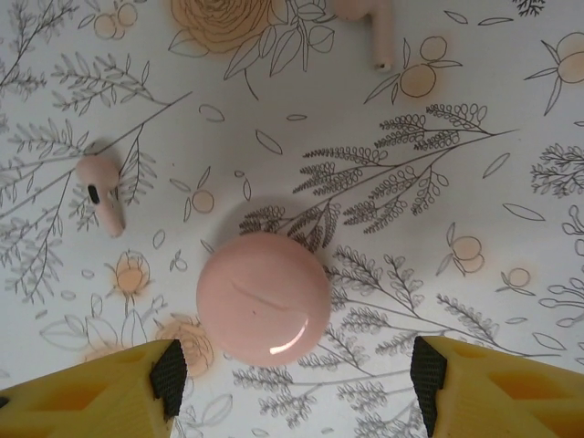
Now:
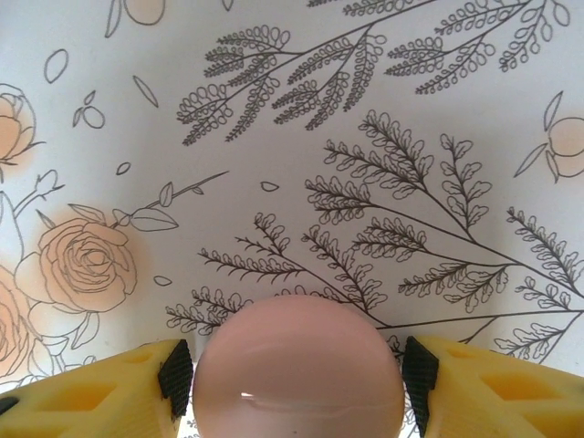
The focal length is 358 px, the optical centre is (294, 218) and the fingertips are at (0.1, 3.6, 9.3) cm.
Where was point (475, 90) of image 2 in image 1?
[400, 227]
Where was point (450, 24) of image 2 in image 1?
[376, 192]
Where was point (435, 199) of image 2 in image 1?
[388, 293]
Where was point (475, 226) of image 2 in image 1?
[418, 308]
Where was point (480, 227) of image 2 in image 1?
[421, 308]
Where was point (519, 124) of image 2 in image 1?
[432, 243]
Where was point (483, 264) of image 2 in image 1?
[428, 331]
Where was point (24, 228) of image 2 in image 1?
[146, 329]
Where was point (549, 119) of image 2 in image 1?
[450, 238]
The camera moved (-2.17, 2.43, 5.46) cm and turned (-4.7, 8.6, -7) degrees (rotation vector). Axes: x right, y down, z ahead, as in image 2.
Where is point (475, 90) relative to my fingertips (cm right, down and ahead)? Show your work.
Match in image 1: (400, 227)
Lens distortion: small
With the camera's turn undone = (400, 227) rotated by (4.7, -8.6, 7) degrees = (344, 207)
Disparity in x = 344 - 475 = -131 px
Pixels from centre = 344 - 294 = 50 px
Depth = (focal length * move right - pixels from centre * move ahead) / disparity = (358 * (-2.17) - 50 * 5.46) / (-131) = (-776.86 - 273) / (-131) = -1049.86 / (-131) = 8.0 cm
Right of the camera = (x - centre x) * depth / focal length = (475 - 294) * 8.0 / 358 = 4.0 cm
Down from the camera = (y - centre y) * depth / focal length = (90 - 218) * 8.0 / 358 = -2.9 cm
From the fingertips = (right, down, depth) - fingertips = (4.0, -2.9, 8.0) - (0.1, 3.6, 9.3) = (3.9, -6.5, -1.3) cm
Would closing now pinch that exact spot? no
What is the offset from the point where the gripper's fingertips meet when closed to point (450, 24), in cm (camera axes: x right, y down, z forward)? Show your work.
Match in image 1: (376, 192)
Lens distortion: small
With the camera's turn undone = (376, 192) rotated by (4.7, -8.6, 7) degrees = (326, 170)
Disparity in y = 170 - 24 = 146 px
Pixels from centre = 170 - 218 = -48 px
Depth = (focal length * move down - pixels from centre * move ahead) / disparity = (358 * 2.43 - (-48) * 5.46) / 146 = (869.94 - (-262.08)) / 146 = 1132.02 / 146 = 7.8 cm
Right of the camera = (x - centre x) * depth / focal length = (450 - 294) * 7.8 / 358 = 3.4 cm
Down from the camera = (y - centre y) * depth / focal length = (24 - 218) * 7.8 / 358 = -4.2 cm
From the fingertips = (right, down, depth) - fingertips = (3.4, -4.2, 7.8) - (0.1, 3.6, 9.3) = (3.3, -7.8, -1.5) cm
Would closing now pinch that exact spot? no
